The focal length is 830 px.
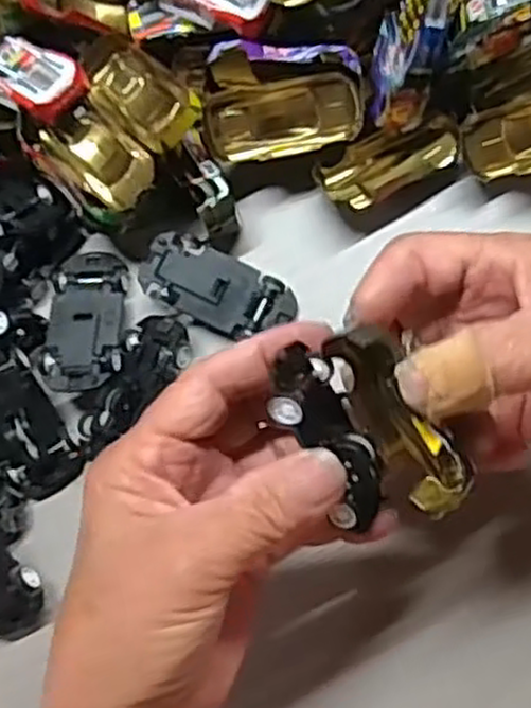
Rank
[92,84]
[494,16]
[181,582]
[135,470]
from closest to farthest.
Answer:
[181,582] < [135,470] < [494,16] < [92,84]

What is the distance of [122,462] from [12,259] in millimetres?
140

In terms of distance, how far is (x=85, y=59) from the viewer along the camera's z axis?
0.359 metres

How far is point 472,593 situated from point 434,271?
0.136 metres

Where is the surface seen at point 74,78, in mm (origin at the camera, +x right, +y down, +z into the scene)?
(-75, -111, 350)

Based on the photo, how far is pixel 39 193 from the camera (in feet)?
1.205

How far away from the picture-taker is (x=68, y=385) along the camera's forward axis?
13.47 inches

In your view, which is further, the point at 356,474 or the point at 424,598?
the point at 424,598

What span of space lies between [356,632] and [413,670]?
2.7 cm

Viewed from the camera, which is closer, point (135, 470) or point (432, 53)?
point (135, 470)

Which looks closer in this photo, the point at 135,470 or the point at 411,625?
the point at 135,470

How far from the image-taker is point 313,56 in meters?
0.335

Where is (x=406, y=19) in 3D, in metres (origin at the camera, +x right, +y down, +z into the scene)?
(0.055, -0.129, 0.318)

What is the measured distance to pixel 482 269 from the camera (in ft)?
0.850

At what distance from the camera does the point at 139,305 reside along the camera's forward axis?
0.362 meters

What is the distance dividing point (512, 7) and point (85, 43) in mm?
174

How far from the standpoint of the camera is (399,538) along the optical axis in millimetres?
326

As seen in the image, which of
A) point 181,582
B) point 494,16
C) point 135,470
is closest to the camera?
point 181,582

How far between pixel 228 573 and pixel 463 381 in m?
0.087

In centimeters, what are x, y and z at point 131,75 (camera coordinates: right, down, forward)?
(-5.4, -11.6, 35.9)

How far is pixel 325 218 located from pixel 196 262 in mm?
60

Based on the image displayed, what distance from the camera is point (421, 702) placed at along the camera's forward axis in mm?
312

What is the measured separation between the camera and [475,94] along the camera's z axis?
1.187ft
